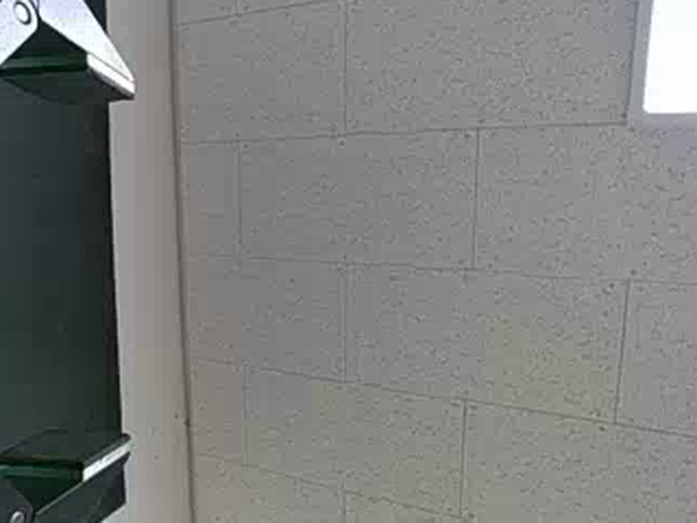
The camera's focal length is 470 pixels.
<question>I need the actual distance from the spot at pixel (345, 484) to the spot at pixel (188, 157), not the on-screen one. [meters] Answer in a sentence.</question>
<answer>The real-world distance between the spot at pixel (345, 484) and the spot at pixel (188, 157) is approximately 0.942 metres.</answer>
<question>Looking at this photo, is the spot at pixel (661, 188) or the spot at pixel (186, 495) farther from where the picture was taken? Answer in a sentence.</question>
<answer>From the camera's viewpoint, the farther of the spot at pixel (661, 188) and the spot at pixel (186, 495) is the spot at pixel (186, 495).</answer>
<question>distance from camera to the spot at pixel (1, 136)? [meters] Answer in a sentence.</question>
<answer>Along the camera's viewing axis, the spot at pixel (1, 136) is 0.812 metres out.</answer>
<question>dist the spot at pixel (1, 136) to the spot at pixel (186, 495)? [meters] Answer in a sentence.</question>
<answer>Measured in 3D, the distance from the spot at pixel (1, 136) to the spot at pixel (186, 495) is 1.071 metres.</answer>
